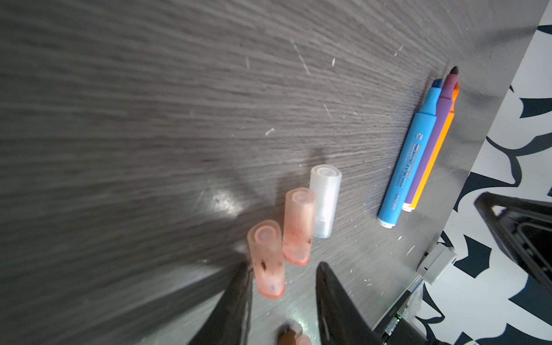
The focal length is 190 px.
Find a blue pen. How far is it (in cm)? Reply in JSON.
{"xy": [420, 130], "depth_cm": 15.5}
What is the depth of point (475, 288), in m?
0.54
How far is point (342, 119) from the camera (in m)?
0.10
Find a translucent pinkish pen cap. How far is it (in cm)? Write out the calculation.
Location: (265, 234)
Opposite edges: (262, 221), (272, 298)
Size in pixels = √((272 − 262)² + (298 − 221)²) = 78 px
Real size ≈ 3.6 cm
Distance from the camera = focal length × real size / size in pixels = 190 × 3.6 / 78 = 8.8 cm
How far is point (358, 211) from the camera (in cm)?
15.6
